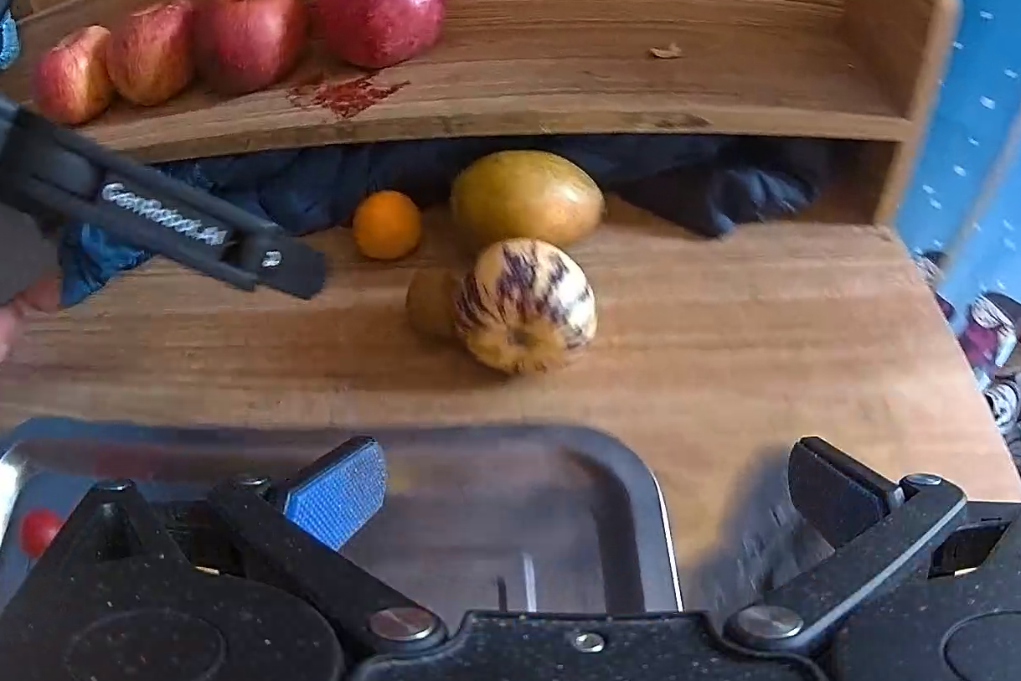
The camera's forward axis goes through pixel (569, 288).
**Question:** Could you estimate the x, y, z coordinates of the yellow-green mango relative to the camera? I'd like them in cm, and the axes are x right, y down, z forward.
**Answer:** -2.5, -4.0, 26.6

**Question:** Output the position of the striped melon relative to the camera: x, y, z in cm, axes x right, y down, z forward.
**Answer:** -2.1, 0.5, 22.2

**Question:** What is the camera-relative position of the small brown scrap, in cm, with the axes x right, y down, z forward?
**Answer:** 4.2, -12.7, 31.3

